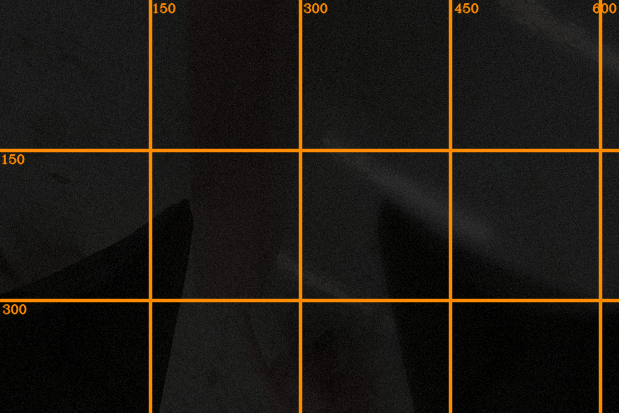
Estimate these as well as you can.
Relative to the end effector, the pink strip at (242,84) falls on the left.
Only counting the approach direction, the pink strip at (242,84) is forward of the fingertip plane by 2.4 cm.
